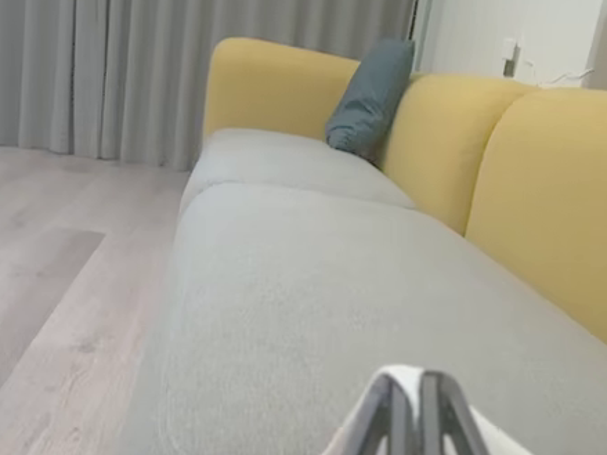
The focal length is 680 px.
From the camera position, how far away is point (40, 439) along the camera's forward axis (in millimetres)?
1070

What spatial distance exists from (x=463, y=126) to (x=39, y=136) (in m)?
2.539

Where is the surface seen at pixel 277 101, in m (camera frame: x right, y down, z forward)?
(-0.088, -0.469, 2.720)

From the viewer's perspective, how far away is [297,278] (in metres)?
0.819

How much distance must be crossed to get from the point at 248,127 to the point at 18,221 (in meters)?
0.908

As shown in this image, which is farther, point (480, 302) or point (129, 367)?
point (129, 367)

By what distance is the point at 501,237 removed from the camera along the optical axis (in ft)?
4.378

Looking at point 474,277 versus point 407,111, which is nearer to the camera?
point 474,277

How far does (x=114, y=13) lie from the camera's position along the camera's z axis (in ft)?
11.530

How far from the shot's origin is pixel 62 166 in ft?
10.757

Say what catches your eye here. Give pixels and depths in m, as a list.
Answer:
- teal pillow (367,97): 2.377 m

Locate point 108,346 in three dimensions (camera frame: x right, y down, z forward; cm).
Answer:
(-39.6, 24.8, 144.3)

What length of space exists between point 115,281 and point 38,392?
25.04 inches

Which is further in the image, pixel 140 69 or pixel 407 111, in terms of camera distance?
pixel 140 69

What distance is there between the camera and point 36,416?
113.5cm

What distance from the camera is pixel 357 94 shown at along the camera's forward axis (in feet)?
7.930

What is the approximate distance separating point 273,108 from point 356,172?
0.881 m

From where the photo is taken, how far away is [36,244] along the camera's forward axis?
207.7 cm
